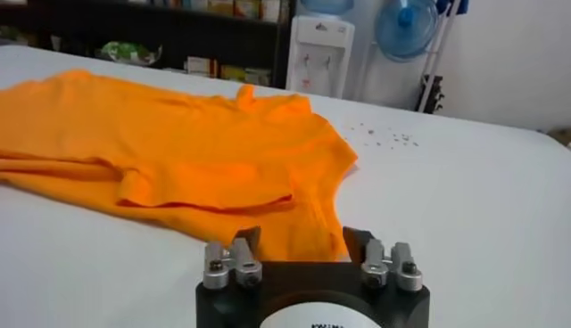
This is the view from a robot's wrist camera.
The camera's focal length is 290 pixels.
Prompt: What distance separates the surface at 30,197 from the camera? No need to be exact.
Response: About 26 cm.

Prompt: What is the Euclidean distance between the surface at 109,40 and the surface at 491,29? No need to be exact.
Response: About 233 cm.

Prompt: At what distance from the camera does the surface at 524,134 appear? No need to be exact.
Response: About 54 cm.

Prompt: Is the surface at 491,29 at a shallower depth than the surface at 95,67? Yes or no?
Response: No.

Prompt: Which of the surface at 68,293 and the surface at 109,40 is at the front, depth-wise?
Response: The surface at 68,293.

